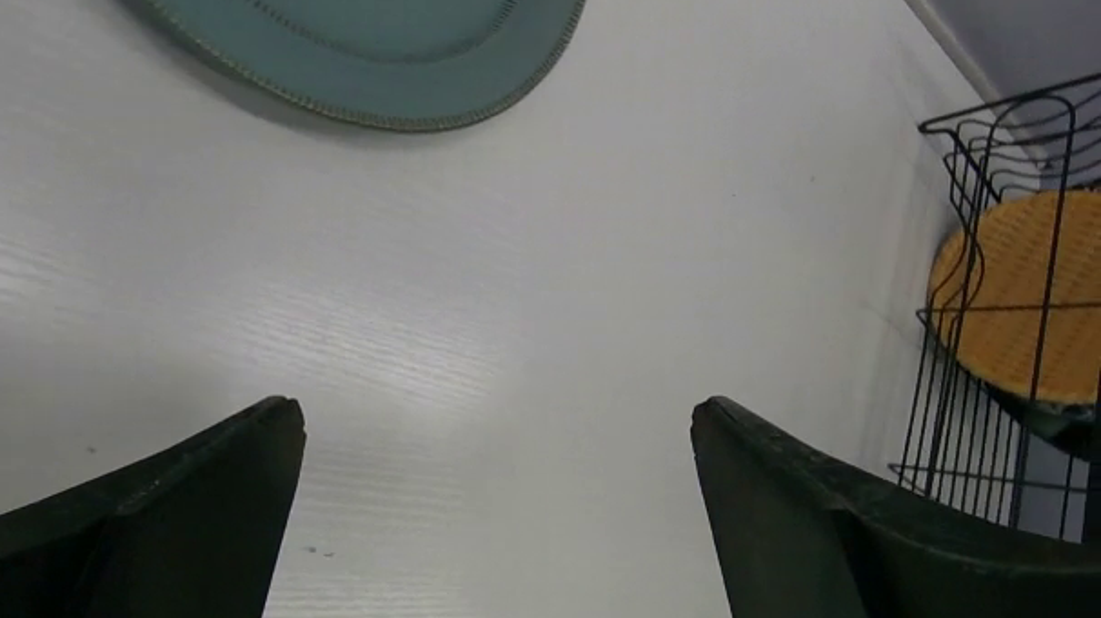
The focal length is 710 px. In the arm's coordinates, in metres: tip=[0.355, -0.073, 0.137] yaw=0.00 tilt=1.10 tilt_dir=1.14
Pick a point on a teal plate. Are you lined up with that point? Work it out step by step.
Teal plate: pixel (387, 6)
Going straight down, the gripper lands at: (283, 393)
Gap right in the image ≈ 0.033 m
Gap up in the image ≈ 0.142 m
Image right, in the arm's axes = (cos(yaw), sin(yaw)) = (cos(0.00), sin(0.00)) = (1.000, 0.000)
Image up, in the arm's axes = (-sin(yaw), cos(yaw)) = (0.000, 1.000)
Move = gap right × image right + gap up × image up = 0.033 × (1.000, 0.000) + 0.142 × (0.000, 1.000) = (0.033, 0.142) m
Goal = tip + move = (0.355, -0.073) + (0.033, 0.142) = (0.388, 0.069) m
Distance to move = √(0.033² + 0.142²) = 0.146 m
Lined up (within 0.02 m)? 0.146 ≥ 0.02, so no
